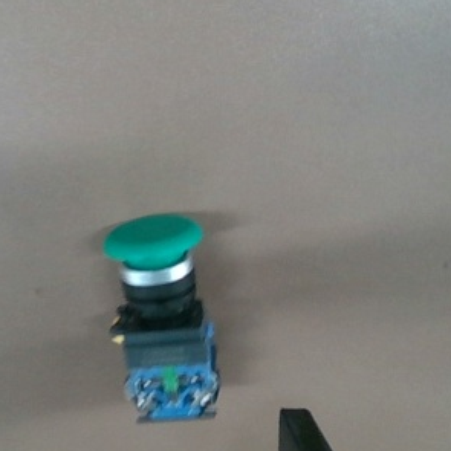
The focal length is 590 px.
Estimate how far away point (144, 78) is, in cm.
23.6
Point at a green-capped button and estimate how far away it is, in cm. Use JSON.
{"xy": [156, 240], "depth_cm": 22.5}
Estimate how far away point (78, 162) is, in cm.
24.6
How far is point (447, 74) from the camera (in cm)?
22.5
